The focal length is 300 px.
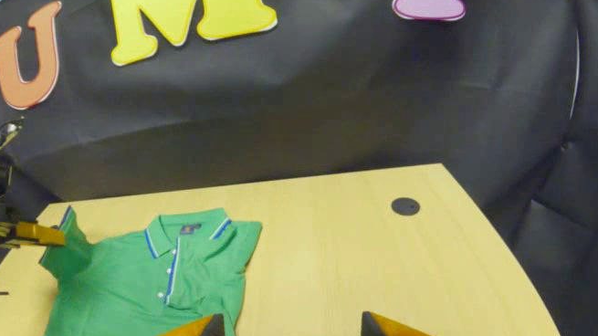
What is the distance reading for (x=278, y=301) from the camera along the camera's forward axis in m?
0.352

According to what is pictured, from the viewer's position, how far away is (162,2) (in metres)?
0.437

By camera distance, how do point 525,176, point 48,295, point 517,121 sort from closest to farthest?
point 48,295 → point 517,121 → point 525,176

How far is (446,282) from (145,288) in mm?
450

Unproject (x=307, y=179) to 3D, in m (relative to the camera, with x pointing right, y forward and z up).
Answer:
(0.018, 0.634, -0.028)

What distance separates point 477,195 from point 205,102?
686mm

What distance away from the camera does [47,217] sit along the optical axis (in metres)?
0.601

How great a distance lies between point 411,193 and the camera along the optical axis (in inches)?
21.25

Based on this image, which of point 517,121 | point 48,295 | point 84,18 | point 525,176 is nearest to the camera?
point 48,295

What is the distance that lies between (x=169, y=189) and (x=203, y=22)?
438mm

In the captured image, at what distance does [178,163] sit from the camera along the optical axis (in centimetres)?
61.9

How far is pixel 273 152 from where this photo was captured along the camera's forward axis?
612 millimetres

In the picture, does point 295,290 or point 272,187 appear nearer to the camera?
point 295,290

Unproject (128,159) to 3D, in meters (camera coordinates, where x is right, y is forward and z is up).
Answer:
(-0.398, 0.605, 0.031)

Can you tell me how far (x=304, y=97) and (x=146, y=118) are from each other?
33.3 centimetres

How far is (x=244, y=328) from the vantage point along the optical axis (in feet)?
1.034

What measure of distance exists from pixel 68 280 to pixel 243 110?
513mm

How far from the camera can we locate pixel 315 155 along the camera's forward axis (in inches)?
24.31

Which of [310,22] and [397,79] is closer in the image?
[310,22]

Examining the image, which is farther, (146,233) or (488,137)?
(488,137)

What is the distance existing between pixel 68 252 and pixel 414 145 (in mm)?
726

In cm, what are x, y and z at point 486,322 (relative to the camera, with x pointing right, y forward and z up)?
(24.3, 26.4, -21.3)

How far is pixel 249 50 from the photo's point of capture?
0.495m
